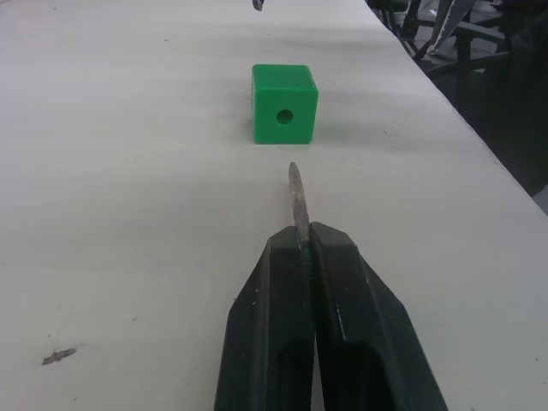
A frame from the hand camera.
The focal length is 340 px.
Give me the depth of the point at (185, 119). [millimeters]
About 178 mm from the camera.
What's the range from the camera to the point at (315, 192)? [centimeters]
That's 13.7 cm.
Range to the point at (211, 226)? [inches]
4.7 in from the camera.
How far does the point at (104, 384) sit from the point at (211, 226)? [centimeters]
The distance is about 5.7 cm.
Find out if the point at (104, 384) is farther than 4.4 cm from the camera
Yes.
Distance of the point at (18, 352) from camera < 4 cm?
No.
